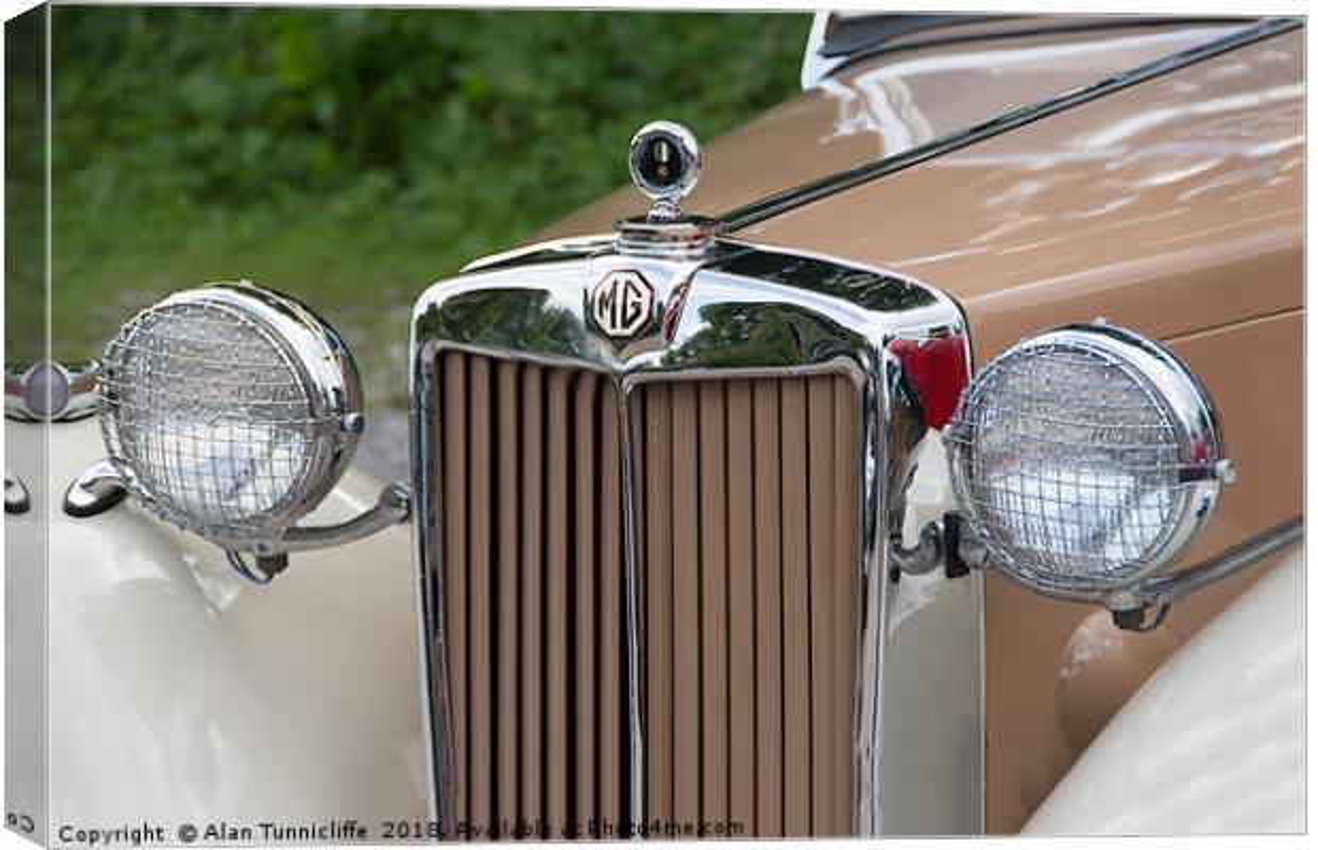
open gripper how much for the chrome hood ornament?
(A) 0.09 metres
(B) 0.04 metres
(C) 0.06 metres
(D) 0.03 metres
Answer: (C)
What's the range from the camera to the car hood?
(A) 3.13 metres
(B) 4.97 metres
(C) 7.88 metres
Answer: (A)
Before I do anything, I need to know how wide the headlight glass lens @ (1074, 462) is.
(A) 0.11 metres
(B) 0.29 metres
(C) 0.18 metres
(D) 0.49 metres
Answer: (C)
